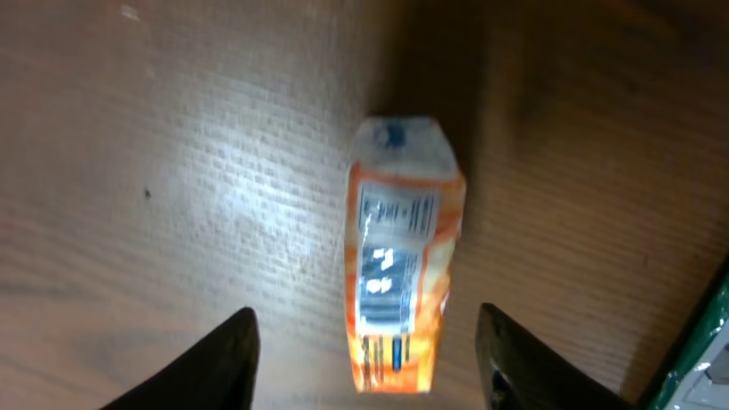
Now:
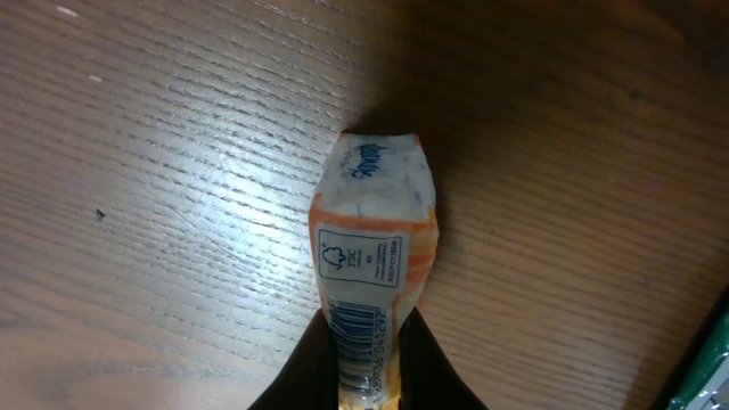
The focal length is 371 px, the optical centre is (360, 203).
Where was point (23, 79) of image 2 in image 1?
[88, 74]
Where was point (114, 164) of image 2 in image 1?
[162, 149]
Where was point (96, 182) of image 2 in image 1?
[145, 166]
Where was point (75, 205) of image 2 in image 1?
[126, 186]
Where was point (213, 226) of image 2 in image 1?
[247, 206]
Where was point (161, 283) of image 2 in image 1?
[199, 258]
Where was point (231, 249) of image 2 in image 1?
[263, 228]
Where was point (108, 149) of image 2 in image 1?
[158, 136]
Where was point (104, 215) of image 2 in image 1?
[151, 196]
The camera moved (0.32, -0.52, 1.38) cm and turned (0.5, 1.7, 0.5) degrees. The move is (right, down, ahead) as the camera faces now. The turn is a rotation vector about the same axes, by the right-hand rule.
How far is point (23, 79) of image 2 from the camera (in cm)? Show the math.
In image 1: (88, 74)
Lens distortion: small
With the camera's turn undone = (88, 74) rotated by (-0.5, -1.7, -0.5) degrees = (70, 77)
Parallax in x = 70 - 23 = 47 px
Pixels from centre = 70 - 360 = -290 px
Depth = (focal length * move right - pixels from centre * move ahead) / parallax = (371 * 0.32 - (-290) * 1.38) / 47 = (118.72 - (-400.2)) / 47 = 518.92 / 47 = 11.0 cm
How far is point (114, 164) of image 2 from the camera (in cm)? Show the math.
In image 1: (162, 149)
Lens distortion: small
With the camera's turn undone = (162, 149) rotated by (-0.5, -1.7, -0.5) degrees = (147, 153)
Parallax in x = 147 - 114 = 33 px
Pixels from centre = 147 - 360 = -213 px
Depth = (focal length * move right - pixels from centre * move ahead) / parallax = (371 * 0.32 - (-213) * 1.38) / 33 = (118.72 - (-293.94)) / 33 = 412.66 / 33 = 12.5 cm
